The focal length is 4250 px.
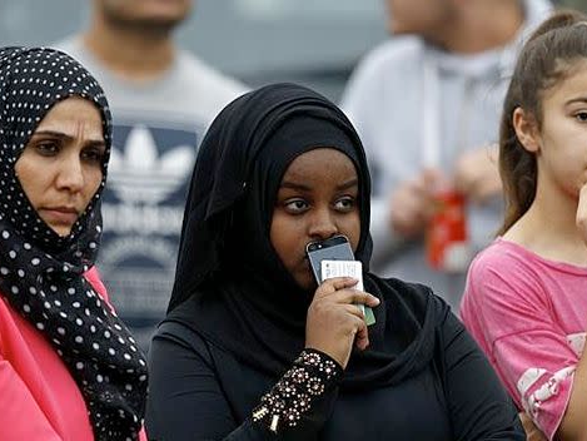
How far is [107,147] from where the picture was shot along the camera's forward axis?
25.8ft

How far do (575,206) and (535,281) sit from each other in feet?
0.88

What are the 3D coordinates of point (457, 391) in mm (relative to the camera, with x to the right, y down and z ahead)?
(303, 315, 7847)

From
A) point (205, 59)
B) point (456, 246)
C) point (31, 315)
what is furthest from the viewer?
point (205, 59)

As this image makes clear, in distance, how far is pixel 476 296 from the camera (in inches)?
336

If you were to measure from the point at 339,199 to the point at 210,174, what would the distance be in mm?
288

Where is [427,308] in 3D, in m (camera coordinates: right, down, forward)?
(0.25, 0.17, 8.05)

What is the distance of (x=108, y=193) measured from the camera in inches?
496

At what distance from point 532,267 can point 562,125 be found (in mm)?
301

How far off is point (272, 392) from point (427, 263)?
508 cm

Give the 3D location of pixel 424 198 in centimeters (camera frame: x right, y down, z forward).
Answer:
(38, -6, 1234)

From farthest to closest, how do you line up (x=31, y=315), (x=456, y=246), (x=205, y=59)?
(x=205, y=59) > (x=456, y=246) > (x=31, y=315)

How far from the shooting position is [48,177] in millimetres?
7622

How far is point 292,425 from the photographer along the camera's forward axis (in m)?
7.40

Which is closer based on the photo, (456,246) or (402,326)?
(402,326)

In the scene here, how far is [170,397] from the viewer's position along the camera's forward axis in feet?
25.2

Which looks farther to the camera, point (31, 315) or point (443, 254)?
point (443, 254)

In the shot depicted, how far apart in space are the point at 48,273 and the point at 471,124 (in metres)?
5.08

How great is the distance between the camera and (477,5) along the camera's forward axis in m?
13.0

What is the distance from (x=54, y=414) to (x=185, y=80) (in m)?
5.93

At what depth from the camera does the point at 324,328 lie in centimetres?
758

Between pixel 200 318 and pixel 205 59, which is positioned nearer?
pixel 200 318

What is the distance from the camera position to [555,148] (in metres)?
8.58
